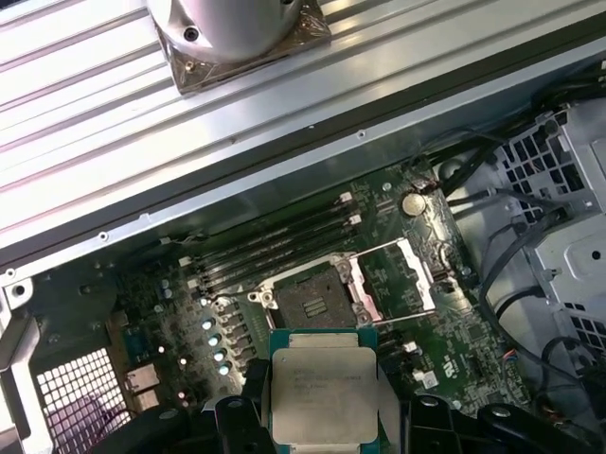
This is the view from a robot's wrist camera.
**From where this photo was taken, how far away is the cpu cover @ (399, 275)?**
About 32.8 cm.

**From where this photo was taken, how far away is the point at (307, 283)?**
About 32.6 cm.

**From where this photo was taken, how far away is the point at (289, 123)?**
About 36.3 cm.

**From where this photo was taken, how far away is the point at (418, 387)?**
About 32.1 cm.

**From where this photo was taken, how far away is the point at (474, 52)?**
About 35.8 cm.

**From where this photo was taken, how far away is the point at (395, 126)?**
About 18.8 cm.

